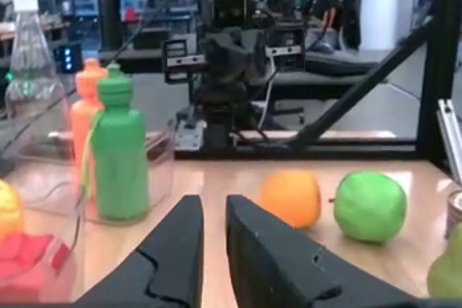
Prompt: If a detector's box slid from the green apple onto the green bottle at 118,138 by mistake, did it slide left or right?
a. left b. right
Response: a. left

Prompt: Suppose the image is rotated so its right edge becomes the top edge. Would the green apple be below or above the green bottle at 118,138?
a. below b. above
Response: b. above

